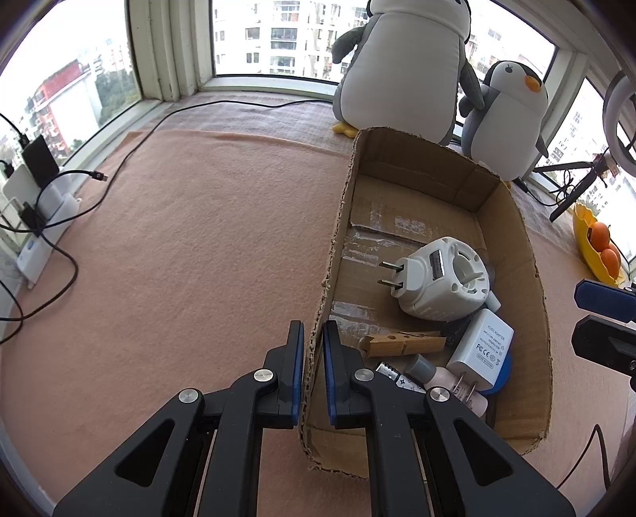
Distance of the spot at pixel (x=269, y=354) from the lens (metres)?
0.096
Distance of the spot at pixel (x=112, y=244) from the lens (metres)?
0.182
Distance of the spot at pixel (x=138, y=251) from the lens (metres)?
0.182
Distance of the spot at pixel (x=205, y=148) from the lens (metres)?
0.263
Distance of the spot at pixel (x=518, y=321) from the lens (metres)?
0.145
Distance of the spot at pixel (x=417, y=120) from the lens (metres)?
0.256
